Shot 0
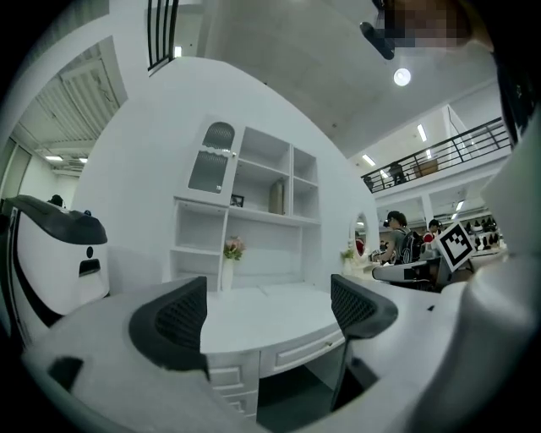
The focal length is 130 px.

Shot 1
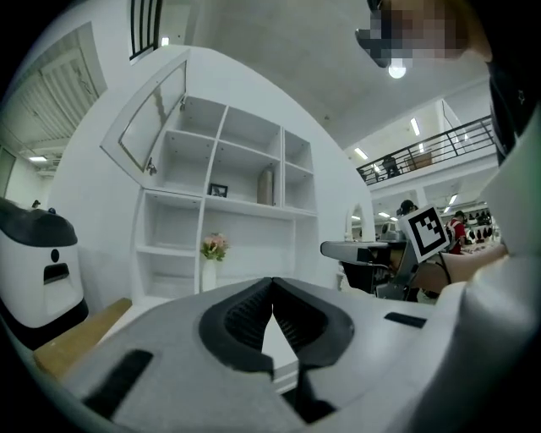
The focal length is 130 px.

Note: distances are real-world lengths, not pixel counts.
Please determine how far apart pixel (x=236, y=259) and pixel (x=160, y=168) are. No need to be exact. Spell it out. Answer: Sixty-nine centimetres.
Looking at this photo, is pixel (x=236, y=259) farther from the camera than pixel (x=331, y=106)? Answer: No.
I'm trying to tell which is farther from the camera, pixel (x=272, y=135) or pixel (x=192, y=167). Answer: Pixel (x=272, y=135).
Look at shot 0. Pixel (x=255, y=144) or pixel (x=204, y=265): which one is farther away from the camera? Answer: Pixel (x=255, y=144).
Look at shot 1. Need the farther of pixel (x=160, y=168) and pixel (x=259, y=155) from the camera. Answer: Pixel (x=259, y=155).
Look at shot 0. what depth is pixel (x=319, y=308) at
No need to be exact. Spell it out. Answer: Fifty-five centimetres.
